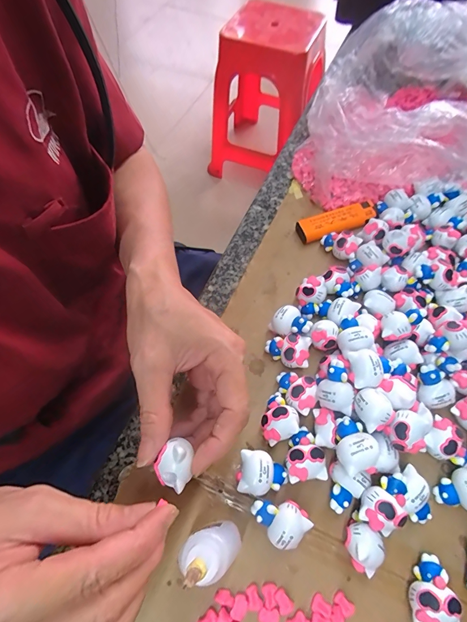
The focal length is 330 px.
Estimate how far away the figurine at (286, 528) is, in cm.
21.2
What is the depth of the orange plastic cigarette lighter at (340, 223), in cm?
32.8
